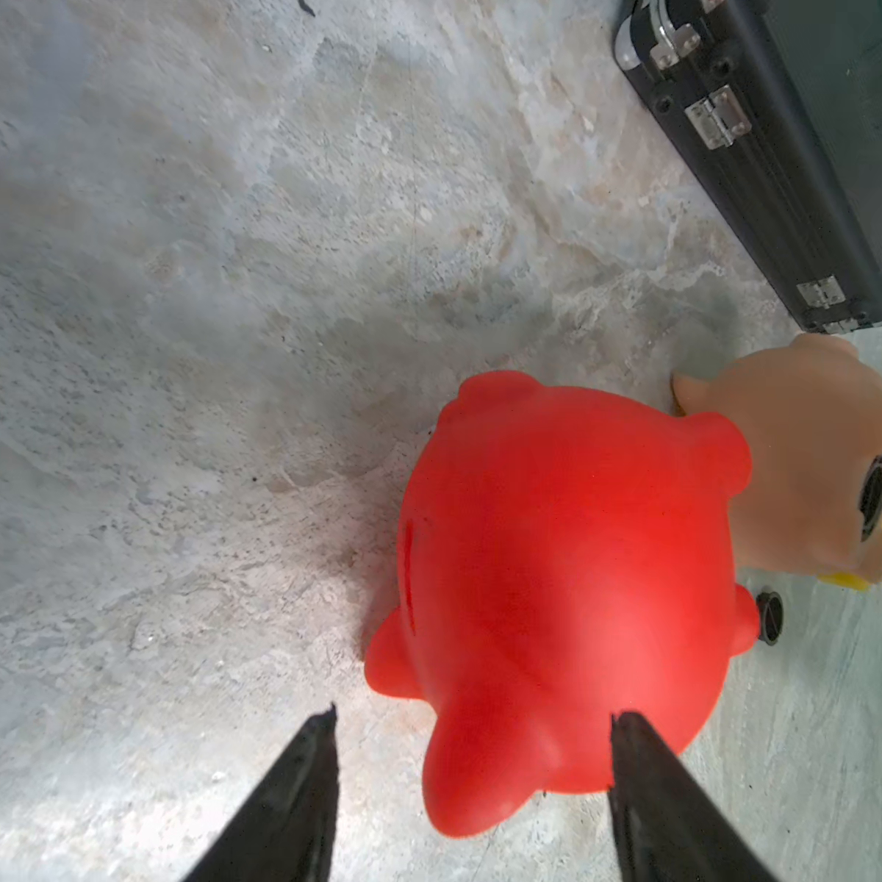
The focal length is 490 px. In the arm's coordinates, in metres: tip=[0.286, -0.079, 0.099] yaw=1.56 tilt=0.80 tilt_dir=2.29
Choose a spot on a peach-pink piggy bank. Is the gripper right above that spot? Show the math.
Peach-pink piggy bank: pixel (815, 458)
Spot straight below the gripper: (302, 613)
Gap right in the image ~ 0.211 m
Gap up in the image ~ 0.050 m
Image right, in the arm's axes = (cos(yaw), sin(yaw)) = (cos(1.56), sin(1.56)) = (0.011, 1.000)
Image up, in the arm's axes = (-sin(yaw), cos(yaw)) = (-1.000, 0.011)
Move = gap right * image right + gap up * image up = 0.211 * (0.011, 1.000) + 0.050 * (-1.000, 0.011) = (-0.048, 0.212) m
New position = tip + move = (0.286, -0.079) + (-0.048, 0.212) = (0.238, 0.133) m
Length of the move = sqrt((-0.048)**2 + 0.212**2) = 0.217 m
Lined up (within 0.02 m)? 0.217 >= 0.02, so no
